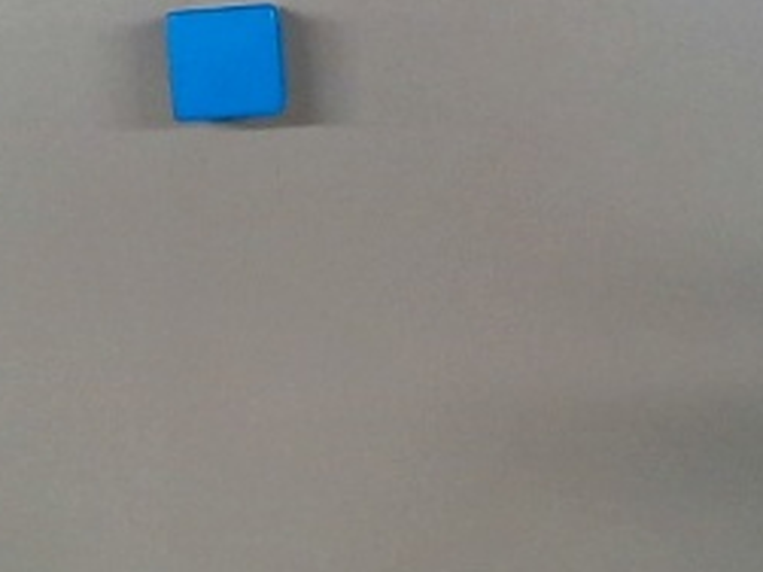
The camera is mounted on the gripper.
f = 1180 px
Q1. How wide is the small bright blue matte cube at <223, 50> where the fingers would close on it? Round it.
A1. About 5 cm.

